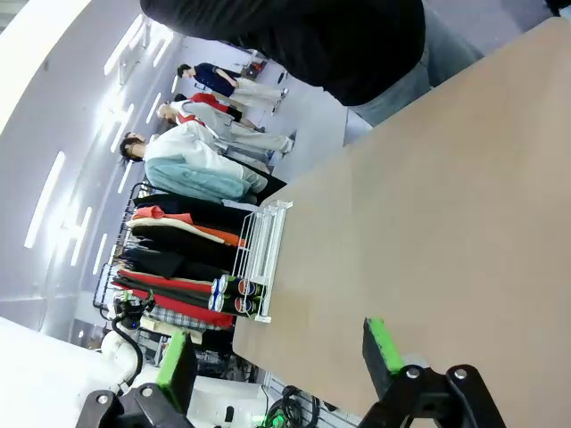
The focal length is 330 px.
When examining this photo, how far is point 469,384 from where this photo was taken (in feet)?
0.282

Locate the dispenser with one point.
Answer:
(262, 259)

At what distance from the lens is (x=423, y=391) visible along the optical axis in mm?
92

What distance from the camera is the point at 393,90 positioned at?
0.610 metres

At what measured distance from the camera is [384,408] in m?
0.086

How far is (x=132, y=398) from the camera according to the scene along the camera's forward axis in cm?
9.0

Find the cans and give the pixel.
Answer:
[233, 290]

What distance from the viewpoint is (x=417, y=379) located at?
0.316 ft
